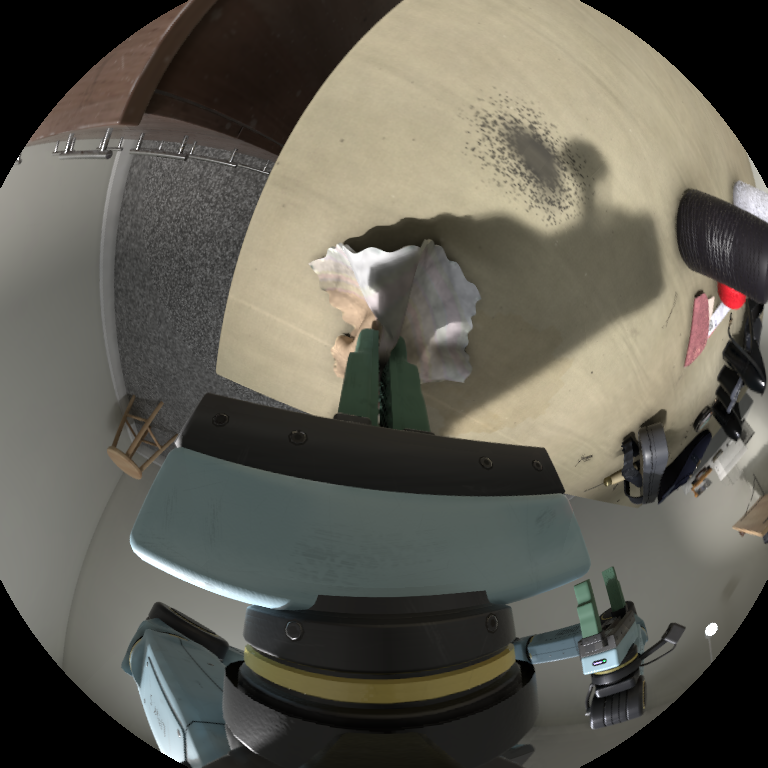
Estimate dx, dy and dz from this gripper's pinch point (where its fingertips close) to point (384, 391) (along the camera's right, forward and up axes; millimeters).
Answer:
(3, -33, -26)

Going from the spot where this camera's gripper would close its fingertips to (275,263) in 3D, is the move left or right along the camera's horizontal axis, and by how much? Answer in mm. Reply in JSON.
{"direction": "left", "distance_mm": 70}

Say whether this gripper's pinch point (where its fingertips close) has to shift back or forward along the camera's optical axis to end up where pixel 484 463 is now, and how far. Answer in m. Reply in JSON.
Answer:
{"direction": "back", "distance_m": 0.085}

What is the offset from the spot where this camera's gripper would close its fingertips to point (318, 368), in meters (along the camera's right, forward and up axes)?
(-0.050, 0.053, -0.010)

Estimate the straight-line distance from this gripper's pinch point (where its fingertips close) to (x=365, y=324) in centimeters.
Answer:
1.6

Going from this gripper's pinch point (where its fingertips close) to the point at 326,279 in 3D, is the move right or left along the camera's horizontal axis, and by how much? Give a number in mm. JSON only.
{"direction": "left", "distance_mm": 35}

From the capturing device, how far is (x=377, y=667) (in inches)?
0.78

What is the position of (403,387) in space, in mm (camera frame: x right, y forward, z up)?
(8, 106, -1)

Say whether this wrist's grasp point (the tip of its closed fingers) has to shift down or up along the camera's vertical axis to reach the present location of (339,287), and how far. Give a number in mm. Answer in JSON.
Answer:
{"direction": "up", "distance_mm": 40}

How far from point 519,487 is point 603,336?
0.223m

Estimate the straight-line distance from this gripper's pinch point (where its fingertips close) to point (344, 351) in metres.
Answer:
0.033

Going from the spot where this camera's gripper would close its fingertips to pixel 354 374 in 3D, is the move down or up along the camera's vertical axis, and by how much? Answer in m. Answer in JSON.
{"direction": "down", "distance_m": 0.018}

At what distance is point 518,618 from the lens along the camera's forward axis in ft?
5.380

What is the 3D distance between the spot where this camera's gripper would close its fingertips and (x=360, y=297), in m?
0.035

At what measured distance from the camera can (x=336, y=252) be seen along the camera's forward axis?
135 mm

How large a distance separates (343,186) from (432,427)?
0.216 meters

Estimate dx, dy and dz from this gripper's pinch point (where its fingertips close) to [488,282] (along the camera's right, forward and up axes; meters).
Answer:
(0.076, 0.011, 0.049)

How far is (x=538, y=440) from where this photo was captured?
0.269m

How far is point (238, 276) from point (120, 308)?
4.945 feet

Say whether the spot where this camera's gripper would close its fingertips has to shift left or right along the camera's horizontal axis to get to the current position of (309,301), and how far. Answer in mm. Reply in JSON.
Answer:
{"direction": "left", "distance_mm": 49}
